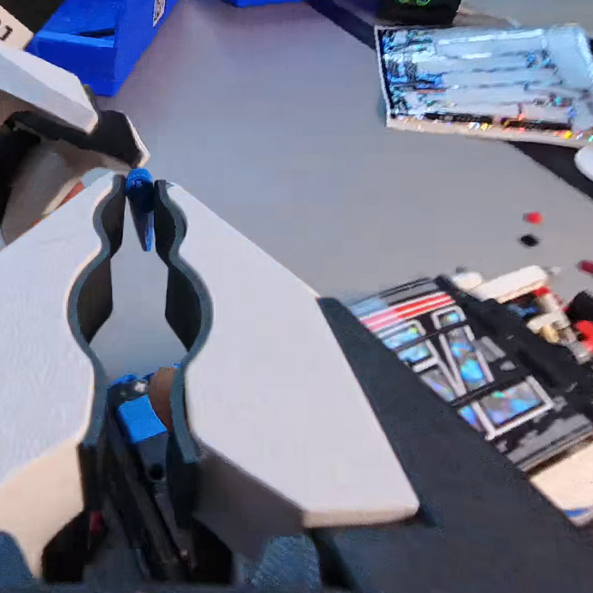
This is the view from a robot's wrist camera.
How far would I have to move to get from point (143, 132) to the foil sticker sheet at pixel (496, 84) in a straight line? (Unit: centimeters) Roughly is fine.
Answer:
~29 cm.
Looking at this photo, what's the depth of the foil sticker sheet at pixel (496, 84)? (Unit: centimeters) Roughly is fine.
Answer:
~51 cm.
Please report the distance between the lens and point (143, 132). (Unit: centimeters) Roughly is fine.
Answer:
~40 cm.
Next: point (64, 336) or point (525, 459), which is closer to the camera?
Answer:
Point (64, 336).
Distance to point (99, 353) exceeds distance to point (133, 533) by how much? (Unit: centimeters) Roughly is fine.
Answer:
~7 cm.
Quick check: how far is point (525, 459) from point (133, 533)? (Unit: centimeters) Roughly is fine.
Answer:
~12 cm.
